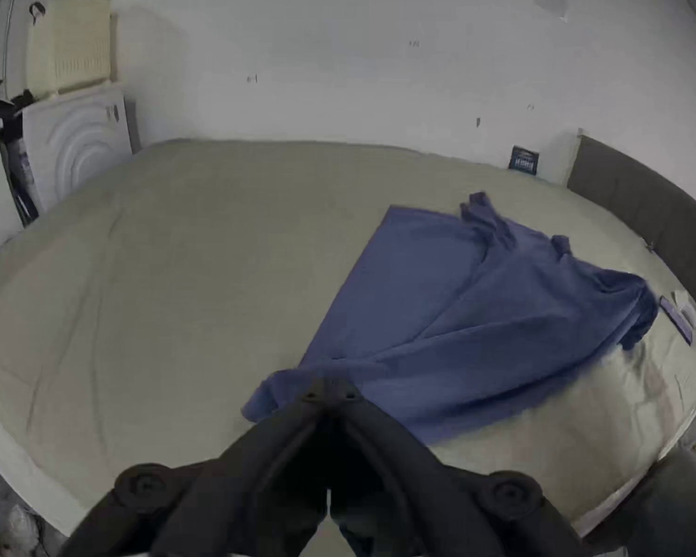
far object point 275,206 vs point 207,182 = Point 207,182
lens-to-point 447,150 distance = 1.043 m
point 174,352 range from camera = 0.210 m
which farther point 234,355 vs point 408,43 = Point 408,43
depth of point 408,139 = 1.016 m
